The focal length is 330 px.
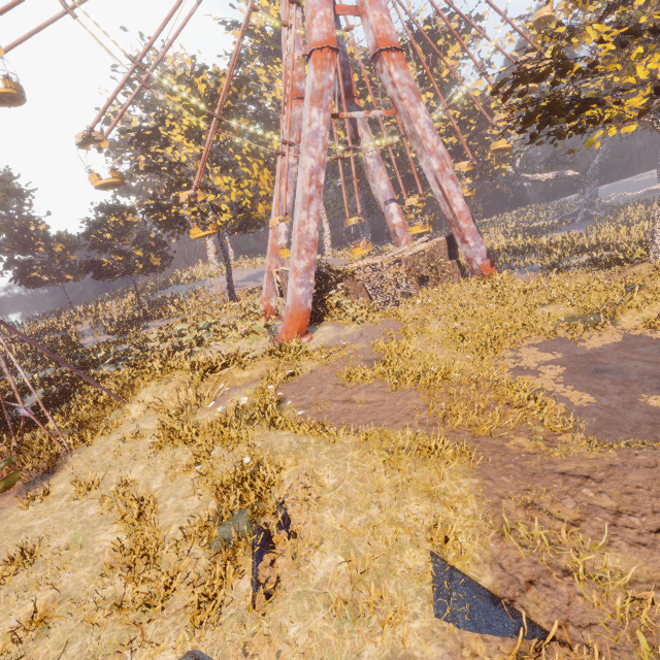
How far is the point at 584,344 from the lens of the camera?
41.1 ft

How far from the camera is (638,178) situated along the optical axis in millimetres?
79000

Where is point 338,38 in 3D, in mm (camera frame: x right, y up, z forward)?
(629, 20898, 23672)

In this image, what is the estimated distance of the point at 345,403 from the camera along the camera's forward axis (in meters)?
10.5

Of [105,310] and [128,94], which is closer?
[105,310]

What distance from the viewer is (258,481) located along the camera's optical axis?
23.1 feet

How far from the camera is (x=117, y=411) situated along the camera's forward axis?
13109 mm

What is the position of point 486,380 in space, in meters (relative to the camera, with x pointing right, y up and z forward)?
(4.86, -1.56, 10.27)

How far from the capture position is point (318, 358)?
14.6 metres

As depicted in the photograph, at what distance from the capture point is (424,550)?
17.2 feet

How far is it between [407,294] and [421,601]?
75.6 feet

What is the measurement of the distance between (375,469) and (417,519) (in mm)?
1338

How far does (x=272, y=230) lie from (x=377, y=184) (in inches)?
388

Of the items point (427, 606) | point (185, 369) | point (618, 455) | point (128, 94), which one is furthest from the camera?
point (128, 94)

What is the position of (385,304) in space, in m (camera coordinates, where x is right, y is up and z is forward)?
(3.92, 1.80, 23.47)

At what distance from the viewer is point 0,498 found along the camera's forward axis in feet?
32.8

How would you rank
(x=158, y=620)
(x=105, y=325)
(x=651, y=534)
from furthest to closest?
1. (x=105, y=325)
2. (x=158, y=620)
3. (x=651, y=534)

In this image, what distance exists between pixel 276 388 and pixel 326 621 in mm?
8312

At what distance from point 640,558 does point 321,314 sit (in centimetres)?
1892

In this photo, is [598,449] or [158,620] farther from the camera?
[598,449]

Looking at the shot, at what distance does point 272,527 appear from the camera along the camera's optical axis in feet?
20.6

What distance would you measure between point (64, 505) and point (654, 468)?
1321 centimetres

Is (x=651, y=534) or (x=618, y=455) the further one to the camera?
(x=618, y=455)
